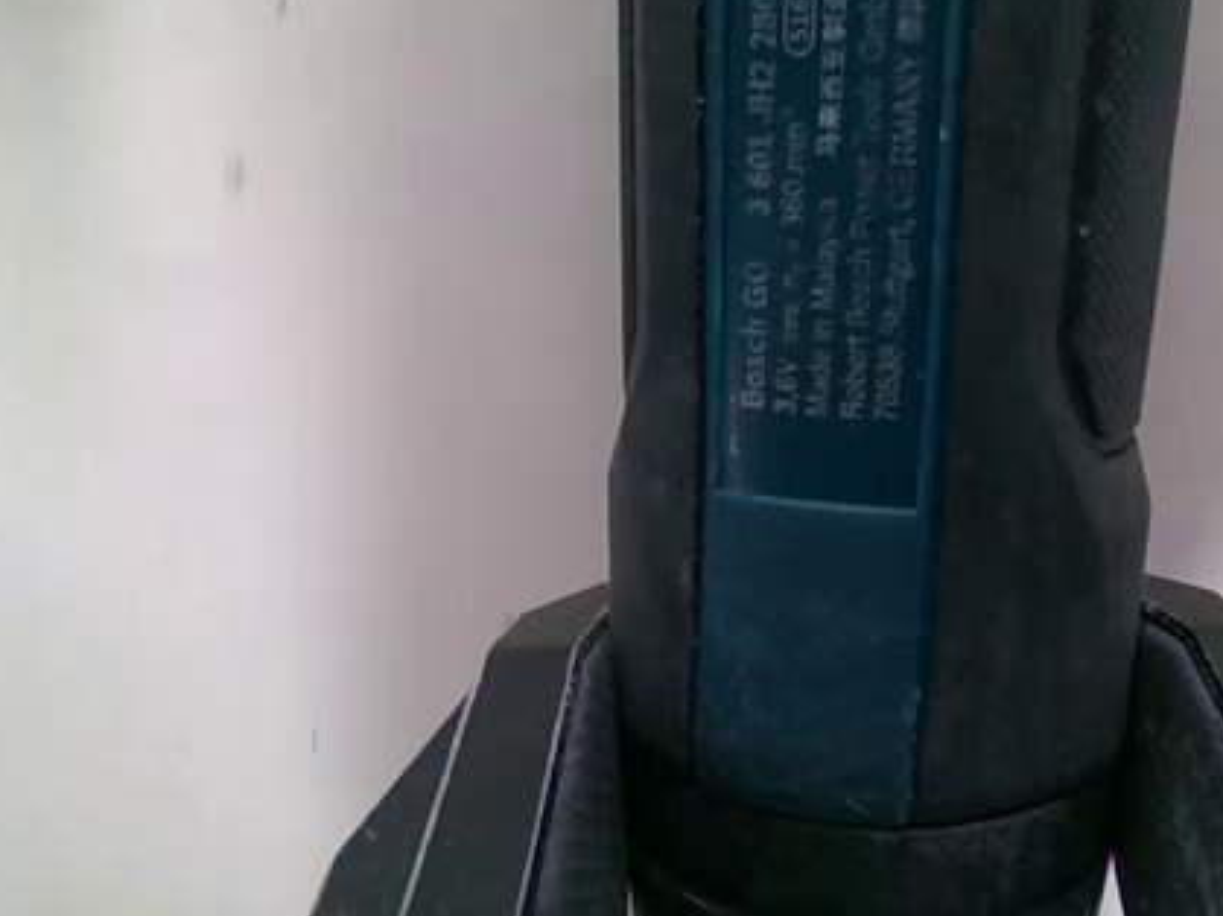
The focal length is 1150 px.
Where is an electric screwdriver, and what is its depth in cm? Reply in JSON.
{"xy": [903, 53], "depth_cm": 6.0}
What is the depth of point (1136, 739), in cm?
8.1
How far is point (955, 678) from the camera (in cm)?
6.9
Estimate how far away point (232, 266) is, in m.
0.11
